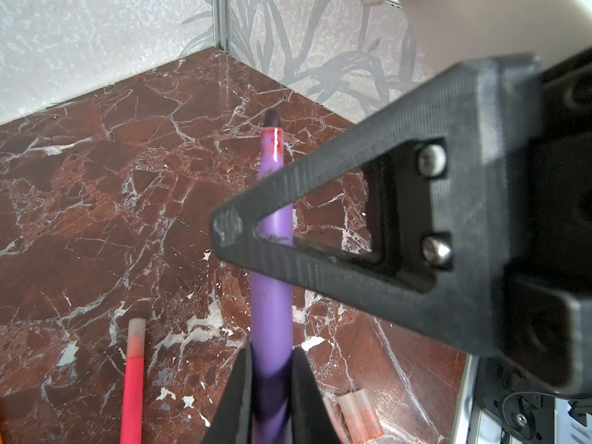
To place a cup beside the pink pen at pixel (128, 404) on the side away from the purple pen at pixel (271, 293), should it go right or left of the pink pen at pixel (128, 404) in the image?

Left.

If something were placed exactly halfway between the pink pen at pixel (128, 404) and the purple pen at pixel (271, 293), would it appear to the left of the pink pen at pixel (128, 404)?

No.

